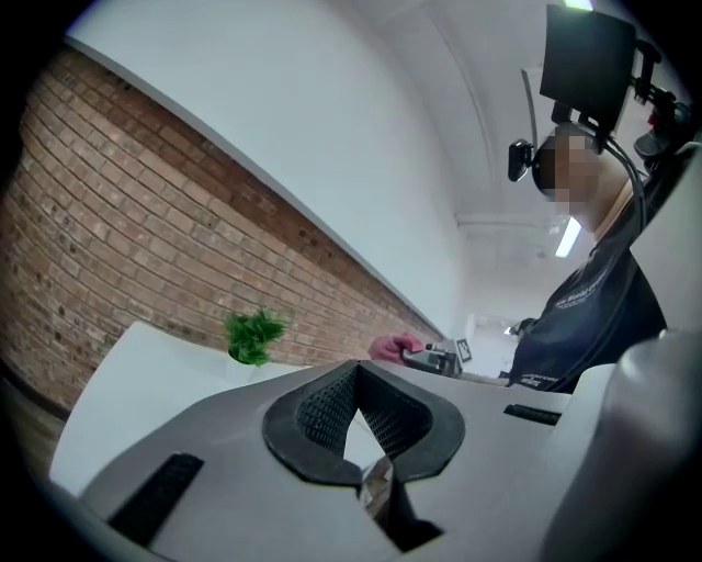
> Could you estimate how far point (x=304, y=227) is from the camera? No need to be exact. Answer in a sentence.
Point (x=304, y=227) lies at roughly 76 cm from the camera.
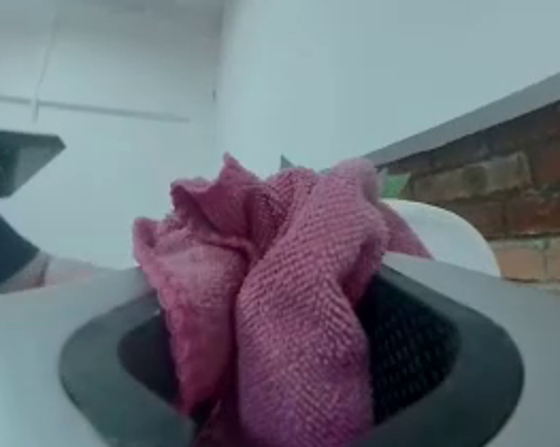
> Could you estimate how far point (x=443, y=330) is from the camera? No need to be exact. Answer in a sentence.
Point (x=443, y=330) lies at roughly 8 cm from the camera.
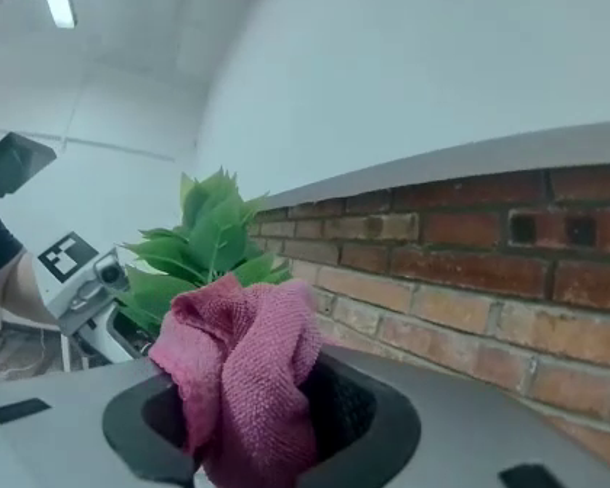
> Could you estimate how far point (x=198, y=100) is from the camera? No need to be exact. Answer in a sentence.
Point (x=198, y=100) lies at roughly 214 cm from the camera.
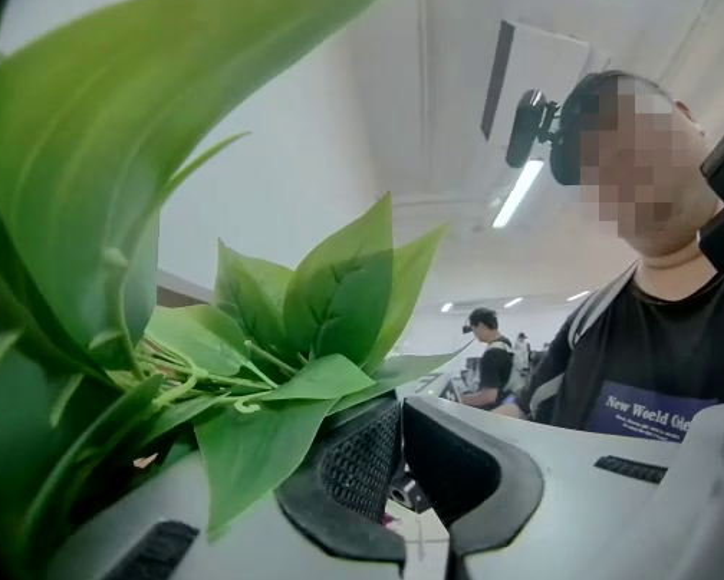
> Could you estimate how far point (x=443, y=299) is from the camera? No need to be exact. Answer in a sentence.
Point (x=443, y=299) lies at roughly 360 cm from the camera.
